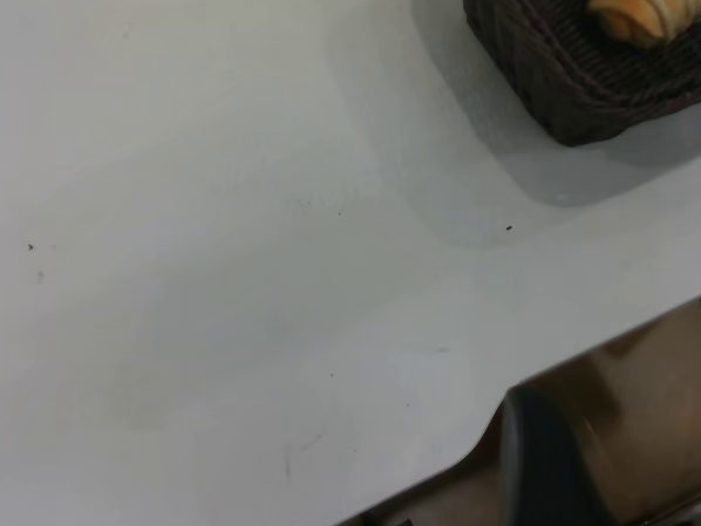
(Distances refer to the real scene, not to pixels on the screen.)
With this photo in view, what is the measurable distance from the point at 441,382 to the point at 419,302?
5.1 centimetres

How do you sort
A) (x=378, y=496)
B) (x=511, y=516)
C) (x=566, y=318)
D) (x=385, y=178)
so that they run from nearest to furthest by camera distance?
(x=511, y=516), (x=378, y=496), (x=566, y=318), (x=385, y=178)

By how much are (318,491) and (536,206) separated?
222 millimetres

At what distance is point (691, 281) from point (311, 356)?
9.35 inches

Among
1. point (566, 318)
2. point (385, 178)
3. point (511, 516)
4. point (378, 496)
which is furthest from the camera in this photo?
point (385, 178)

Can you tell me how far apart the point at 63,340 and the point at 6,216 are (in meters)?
0.09

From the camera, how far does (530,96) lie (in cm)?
46.0

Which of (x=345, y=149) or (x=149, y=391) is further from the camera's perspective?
(x=345, y=149)

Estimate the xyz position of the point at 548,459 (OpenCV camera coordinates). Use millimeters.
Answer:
(27, 27, 98)

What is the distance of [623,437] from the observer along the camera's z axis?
3.847ft

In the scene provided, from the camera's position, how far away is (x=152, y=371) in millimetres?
431

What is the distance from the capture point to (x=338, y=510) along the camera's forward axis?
0.40 metres

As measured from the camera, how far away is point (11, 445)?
1.372ft

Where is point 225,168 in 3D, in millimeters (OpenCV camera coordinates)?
(-82, -63, 476)

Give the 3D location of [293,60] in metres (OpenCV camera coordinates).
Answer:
(-0.039, -0.141, 0.502)

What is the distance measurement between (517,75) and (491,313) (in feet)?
0.51

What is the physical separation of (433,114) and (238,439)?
24.6 cm

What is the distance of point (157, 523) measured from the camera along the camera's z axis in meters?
0.40

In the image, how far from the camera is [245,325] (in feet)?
1.44

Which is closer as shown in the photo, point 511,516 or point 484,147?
point 511,516

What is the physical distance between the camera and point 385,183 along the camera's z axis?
18.45 inches

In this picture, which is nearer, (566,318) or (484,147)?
(566,318)

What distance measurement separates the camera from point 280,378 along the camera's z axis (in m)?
0.43
